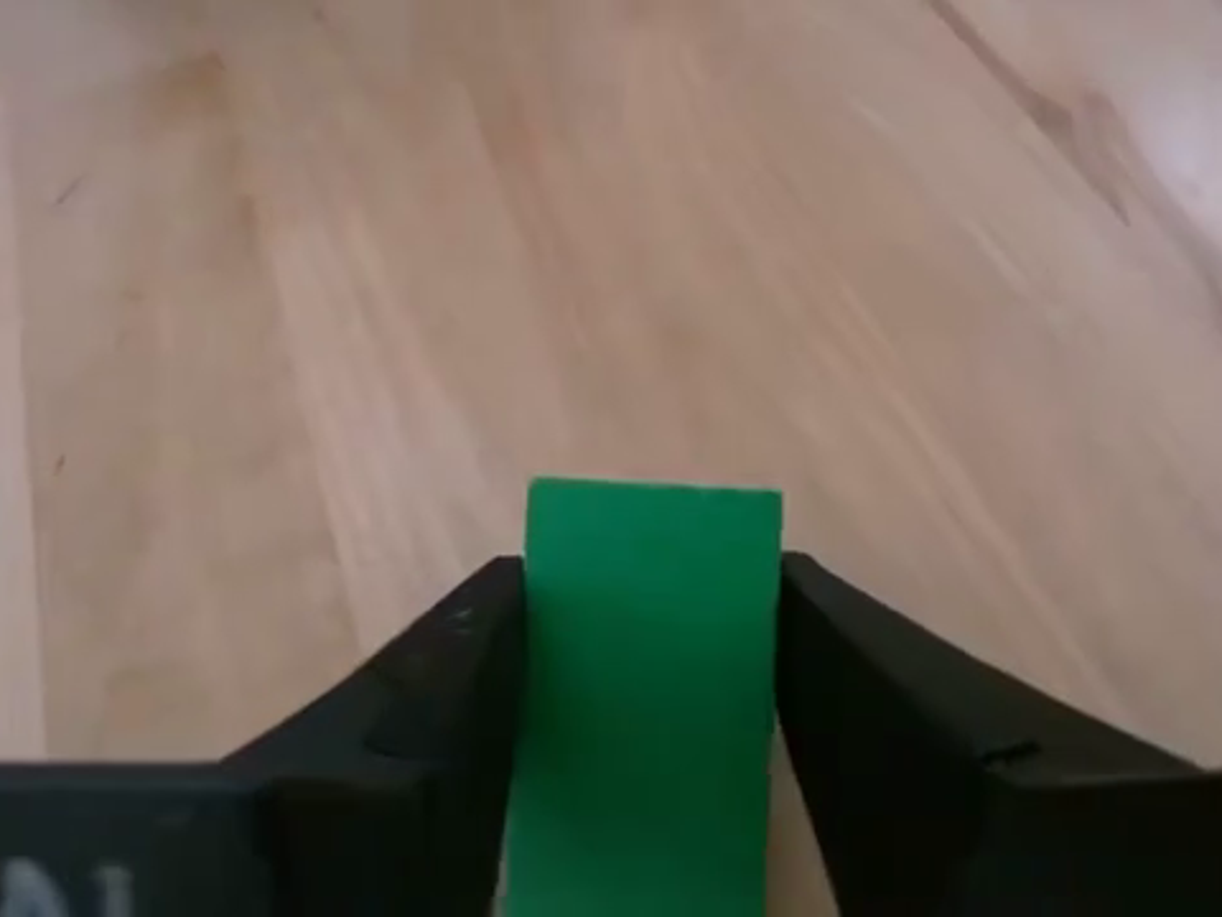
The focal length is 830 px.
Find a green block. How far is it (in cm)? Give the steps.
Pixel: (650, 556)
Edges: (529, 697), (773, 708)
Apparent span = √((773 - 529)² + (708 - 697)²) = 244 px
Actual span ≈ 2.8 cm
Depth = focal length · actual span / apparent span = 830 · 2.8 / 244 = 9.5 cm
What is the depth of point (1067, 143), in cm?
14.4
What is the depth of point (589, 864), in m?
0.09
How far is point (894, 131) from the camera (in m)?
0.15
